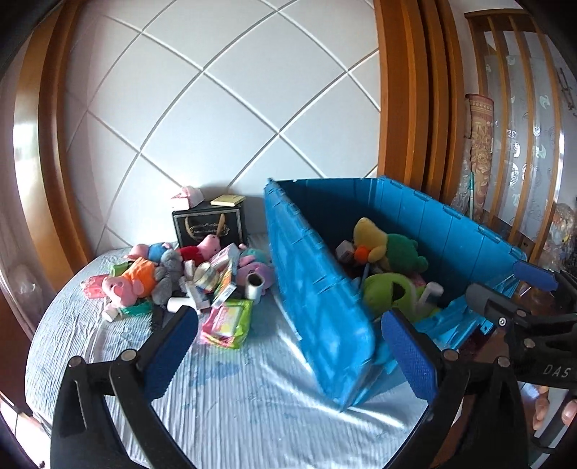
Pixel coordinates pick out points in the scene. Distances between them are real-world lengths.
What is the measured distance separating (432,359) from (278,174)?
900 millimetres

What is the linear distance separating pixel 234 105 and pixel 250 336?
31.79 inches

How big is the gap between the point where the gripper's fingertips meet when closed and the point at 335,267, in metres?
0.118

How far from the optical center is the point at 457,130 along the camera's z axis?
73.7cm

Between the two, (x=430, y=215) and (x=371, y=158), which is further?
(x=371, y=158)

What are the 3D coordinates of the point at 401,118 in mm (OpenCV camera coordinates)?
(480, -528, 733)

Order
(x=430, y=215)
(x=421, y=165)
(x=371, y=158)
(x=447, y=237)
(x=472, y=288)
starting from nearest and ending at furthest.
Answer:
(x=472, y=288) → (x=447, y=237) → (x=430, y=215) → (x=421, y=165) → (x=371, y=158)

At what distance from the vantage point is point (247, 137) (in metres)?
0.797

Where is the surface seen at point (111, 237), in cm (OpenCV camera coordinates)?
(-89.7, -3.3, 86.5)

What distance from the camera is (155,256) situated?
675mm

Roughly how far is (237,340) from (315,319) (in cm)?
28.0

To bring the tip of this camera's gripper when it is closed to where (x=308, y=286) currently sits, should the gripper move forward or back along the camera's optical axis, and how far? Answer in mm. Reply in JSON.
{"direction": "forward", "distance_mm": 142}

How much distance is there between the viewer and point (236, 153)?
2.692ft

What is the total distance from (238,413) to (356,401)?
0.224 m

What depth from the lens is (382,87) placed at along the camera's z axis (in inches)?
27.36

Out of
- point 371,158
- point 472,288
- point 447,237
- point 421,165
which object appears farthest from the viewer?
point 371,158

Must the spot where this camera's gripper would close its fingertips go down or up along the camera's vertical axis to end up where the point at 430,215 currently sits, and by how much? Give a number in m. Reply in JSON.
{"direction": "up", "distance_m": 0.111}

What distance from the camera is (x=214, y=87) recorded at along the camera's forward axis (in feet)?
2.195

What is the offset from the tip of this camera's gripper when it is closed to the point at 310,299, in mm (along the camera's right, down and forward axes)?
(28, 34, 138)

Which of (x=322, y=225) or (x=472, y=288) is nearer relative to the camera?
(x=472, y=288)

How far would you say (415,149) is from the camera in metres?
0.767

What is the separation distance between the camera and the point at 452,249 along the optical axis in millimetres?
425

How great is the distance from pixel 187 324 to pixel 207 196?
0.873m

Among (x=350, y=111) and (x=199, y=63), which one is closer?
(x=199, y=63)

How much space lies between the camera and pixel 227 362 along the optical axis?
0.436 m

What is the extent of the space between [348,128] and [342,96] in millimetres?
152

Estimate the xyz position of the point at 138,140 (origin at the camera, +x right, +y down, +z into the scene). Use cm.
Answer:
(-62.8, -43.4, 69.8)
